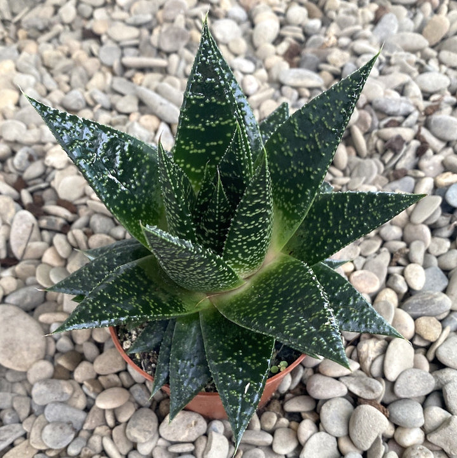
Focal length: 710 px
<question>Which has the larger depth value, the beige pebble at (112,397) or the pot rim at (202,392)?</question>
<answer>The beige pebble.</answer>
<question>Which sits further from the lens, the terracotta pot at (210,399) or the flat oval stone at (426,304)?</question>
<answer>The flat oval stone.</answer>
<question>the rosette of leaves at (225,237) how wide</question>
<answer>19.3 centimetres.</answer>
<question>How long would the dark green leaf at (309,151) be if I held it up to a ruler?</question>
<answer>9.9 centimetres.</answer>
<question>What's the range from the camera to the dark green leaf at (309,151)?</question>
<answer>32.6 centimetres.</answer>
